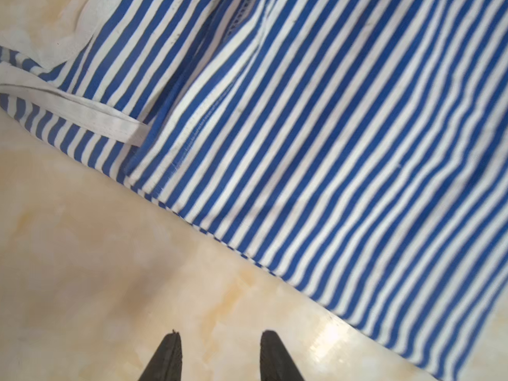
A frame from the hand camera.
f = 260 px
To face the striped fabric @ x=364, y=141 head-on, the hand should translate 8.3 centimetres right and 5.2 centimetres up.
